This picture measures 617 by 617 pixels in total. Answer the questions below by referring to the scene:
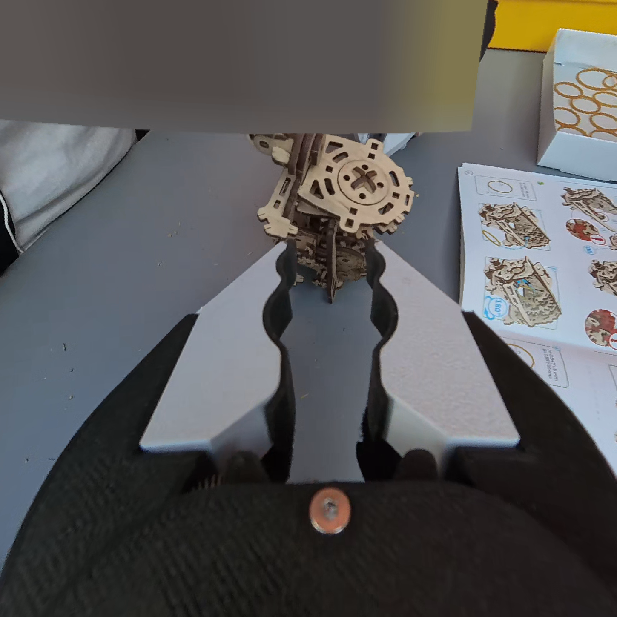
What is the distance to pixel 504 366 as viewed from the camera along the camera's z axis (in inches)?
2.99

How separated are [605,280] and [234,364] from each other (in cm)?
24.0

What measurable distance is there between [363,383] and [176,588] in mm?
159

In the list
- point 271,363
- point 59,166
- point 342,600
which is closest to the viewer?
point 342,600

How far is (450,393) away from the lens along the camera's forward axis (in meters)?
0.072

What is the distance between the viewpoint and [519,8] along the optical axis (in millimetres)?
312

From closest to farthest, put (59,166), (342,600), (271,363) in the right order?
(342,600), (271,363), (59,166)

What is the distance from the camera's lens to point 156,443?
6.9 cm

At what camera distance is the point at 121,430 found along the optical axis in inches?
2.81

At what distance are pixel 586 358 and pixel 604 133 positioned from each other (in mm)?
236

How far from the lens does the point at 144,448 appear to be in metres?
0.068

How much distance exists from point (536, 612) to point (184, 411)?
0.203 feet

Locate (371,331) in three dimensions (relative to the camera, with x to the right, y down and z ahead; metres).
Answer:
(0.040, 0.014, 0.214)

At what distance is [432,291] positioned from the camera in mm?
100

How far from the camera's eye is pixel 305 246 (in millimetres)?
174

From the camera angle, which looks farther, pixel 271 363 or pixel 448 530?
pixel 271 363

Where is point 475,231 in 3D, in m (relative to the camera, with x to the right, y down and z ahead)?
(0.118, -0.055, 0.227)

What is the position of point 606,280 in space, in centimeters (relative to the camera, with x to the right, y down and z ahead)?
(19.0, -1.8, 20.2)

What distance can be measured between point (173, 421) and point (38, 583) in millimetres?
26

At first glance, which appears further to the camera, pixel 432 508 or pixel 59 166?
pixel 59 166

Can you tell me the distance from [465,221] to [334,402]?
0.155 metres

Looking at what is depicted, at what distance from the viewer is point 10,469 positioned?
197mm

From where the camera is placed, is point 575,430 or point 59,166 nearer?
point 575,430
